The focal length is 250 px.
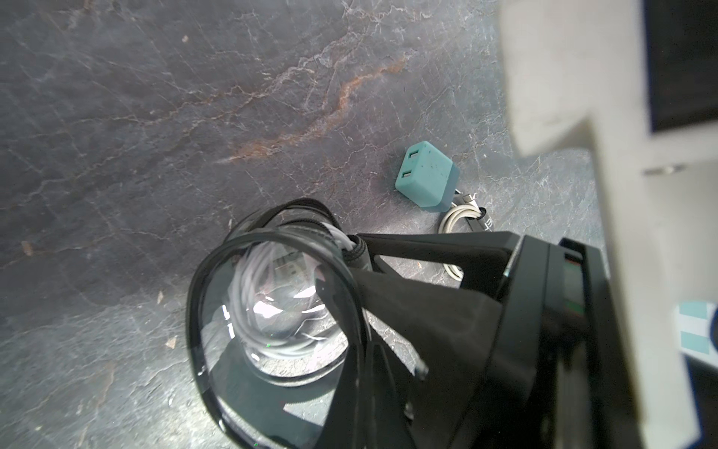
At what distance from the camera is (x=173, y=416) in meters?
0.137

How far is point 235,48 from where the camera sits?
154 mm

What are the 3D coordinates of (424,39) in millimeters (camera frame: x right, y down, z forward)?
(58, -157, 236)

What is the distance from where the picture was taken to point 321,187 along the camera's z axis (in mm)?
181

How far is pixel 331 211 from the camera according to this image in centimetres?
18.5

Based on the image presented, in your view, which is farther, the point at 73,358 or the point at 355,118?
the point at 355,118

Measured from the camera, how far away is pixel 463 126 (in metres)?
0.263

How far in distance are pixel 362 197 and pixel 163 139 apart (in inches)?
5.03

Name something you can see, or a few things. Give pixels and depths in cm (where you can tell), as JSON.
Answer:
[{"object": "loose cable coil", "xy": [456, 217]}, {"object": "teal adapter", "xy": [425, 175], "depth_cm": 19.9}, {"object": "open black-rimmed pouch", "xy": [272, 311]}]

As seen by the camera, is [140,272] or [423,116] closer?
[140,272]

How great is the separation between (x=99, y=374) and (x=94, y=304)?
3.2 cm

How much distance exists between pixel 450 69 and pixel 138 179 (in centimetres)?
26.9

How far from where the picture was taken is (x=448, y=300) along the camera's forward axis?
0.080m

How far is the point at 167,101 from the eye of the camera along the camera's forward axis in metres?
0.137

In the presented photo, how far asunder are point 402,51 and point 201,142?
179mm

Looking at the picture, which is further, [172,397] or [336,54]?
[336,54]

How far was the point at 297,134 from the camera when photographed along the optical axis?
173 millimetres

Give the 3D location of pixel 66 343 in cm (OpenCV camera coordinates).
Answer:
(-13.8, 5.5, 11.7)
